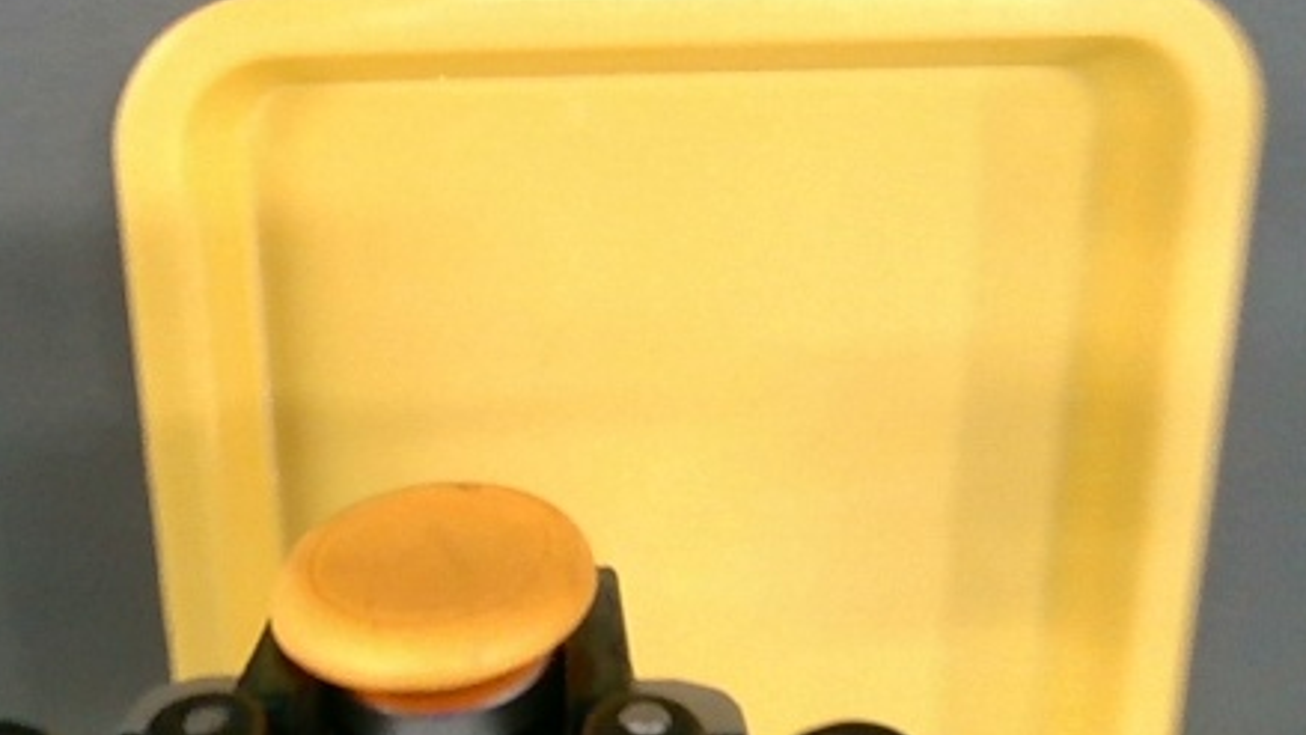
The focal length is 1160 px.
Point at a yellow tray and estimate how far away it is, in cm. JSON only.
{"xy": [831, 284], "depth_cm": 30.5}
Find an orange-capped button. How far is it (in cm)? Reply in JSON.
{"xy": [426, 596], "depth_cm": 13.2}
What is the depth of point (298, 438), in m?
0.306
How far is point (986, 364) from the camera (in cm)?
31.3
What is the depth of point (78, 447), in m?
0.309
